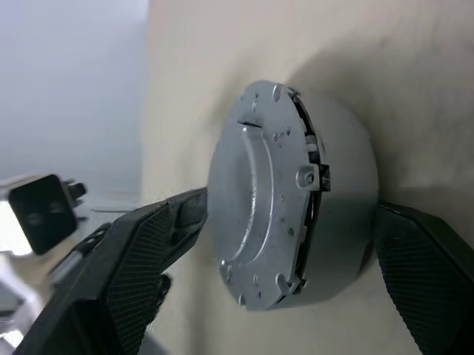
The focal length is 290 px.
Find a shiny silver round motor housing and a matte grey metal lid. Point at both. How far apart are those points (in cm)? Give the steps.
Shiny silver round motor housing: pixel (293, 184), depth ≈ 8.5 cm
Matte grey metal lid: pixel (262, 175), depth ≈ 10.2 cm
Offset across the image ≈ 0.8 cm
Depth offset = 10.2 - 8.5 = 1.7 cm
Total distance = √(offset across the image² + depth offset²) = √(0.8² + 1.7²) = 1.9 cm
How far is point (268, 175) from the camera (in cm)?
10.1
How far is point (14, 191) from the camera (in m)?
0.165
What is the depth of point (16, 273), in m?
0.171
